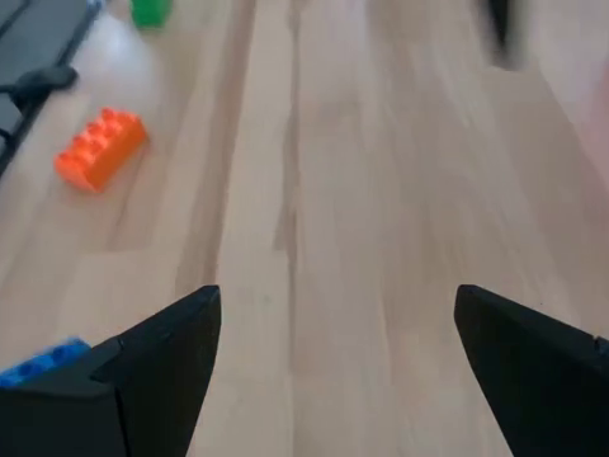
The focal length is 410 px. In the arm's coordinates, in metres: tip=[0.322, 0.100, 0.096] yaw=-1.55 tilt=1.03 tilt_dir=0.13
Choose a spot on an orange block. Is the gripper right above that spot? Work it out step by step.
Orange block: at (100, 147)
Going straight down, the gripper lands at: (357, 402)
Error right in the image ≈ -0.163 m
Error up in the image ≈ 0.168 m
Image right, in the arm's axes = (cos(yaw), sin(yaw)) = (cos(-1.55), sin(-1.55)) = (0.021, -1.000)
Image up, in the arm's axes = (-sin(yaw), cos(yaw)) = (1.000, 0.021)
Move = error right × image right + error up × image up = -0.163 × (0.021, -1.000) + 0.168 × (1.000, 0.021) = (0.165, 0.167) m
Goal = tip + move = (0.322, 0.100) + (0.165, 0.167) = (0.487, 0.267) m
Length of the move = √(0.165² + 0.167²) = 0.235 m
Lined up (within 0.02 m)? 0.235 ≥ 0.02, so no
